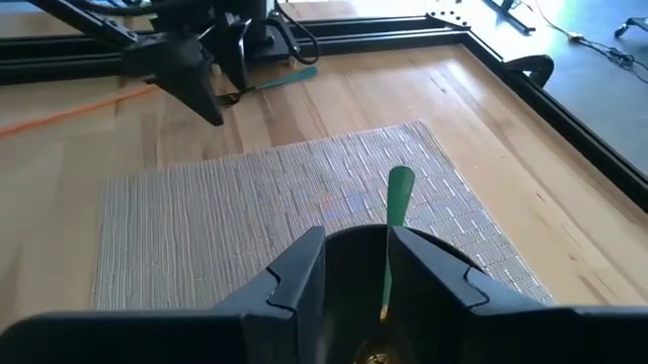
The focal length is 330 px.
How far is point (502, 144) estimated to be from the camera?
410 mm

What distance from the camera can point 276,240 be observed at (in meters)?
0.294

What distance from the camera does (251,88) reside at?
0.429 metres

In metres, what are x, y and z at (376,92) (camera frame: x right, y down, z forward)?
(0.064, -0.125, 0.452)

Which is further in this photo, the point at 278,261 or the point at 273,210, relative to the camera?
the point at 273,210

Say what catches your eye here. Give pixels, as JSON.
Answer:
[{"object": "green-handled utensil", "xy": [398, 218]}]

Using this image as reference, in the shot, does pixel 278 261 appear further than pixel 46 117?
No

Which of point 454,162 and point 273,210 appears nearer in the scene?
point 273,210

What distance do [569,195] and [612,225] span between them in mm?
48

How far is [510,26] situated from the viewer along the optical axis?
105.15 inches

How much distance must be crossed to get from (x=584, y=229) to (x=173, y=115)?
18.36 inches

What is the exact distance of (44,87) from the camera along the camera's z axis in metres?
0.394

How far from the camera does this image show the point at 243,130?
0.380 metres

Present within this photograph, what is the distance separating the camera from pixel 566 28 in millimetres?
2690

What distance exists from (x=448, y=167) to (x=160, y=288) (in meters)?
0.309

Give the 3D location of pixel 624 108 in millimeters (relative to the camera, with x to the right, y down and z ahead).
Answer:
(1854, -473, 2053)

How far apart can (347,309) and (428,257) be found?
0.164 meters

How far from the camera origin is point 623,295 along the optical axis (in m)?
0.293
